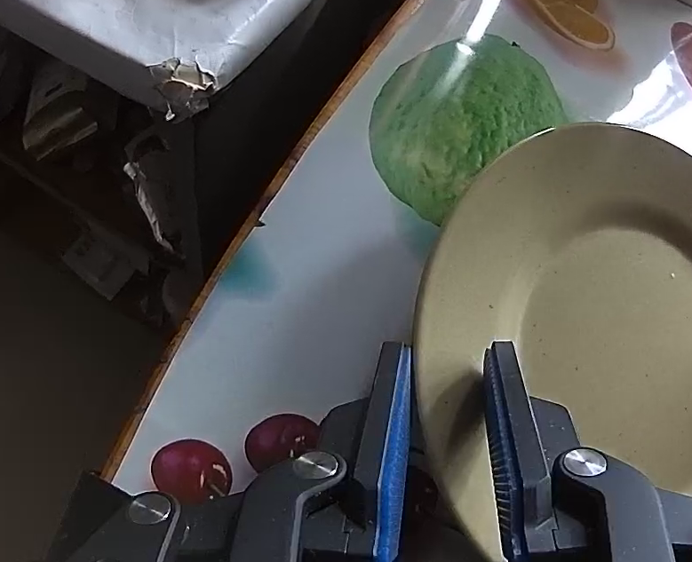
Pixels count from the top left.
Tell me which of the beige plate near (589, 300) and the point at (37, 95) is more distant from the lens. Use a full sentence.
Looking at the beige plate near (589, 300) and the point at (37, 95), the one further back is the point at (37, 95).
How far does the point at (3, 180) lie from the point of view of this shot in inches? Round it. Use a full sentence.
The distance between the lens and the point at (3, 180) is 29 inches.
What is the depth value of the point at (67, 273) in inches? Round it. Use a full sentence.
The distance between the camera and the point at (67, 273) comes out to 30 inches.
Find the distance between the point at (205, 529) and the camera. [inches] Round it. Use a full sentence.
The camera depth at the point at (205, 529) is 3 inches.
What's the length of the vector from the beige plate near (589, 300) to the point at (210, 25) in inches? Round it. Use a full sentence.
The direct distance between the beige plate near (589, 300) and the point at (210, 25) works out to 6 inches.
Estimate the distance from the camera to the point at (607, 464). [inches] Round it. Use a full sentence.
The distance between the lens and the point at (607, 464) is 3 inches.
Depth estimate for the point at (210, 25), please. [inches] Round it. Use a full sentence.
The estimated depth of the point at (210, 25) from the camera is 7 inches.
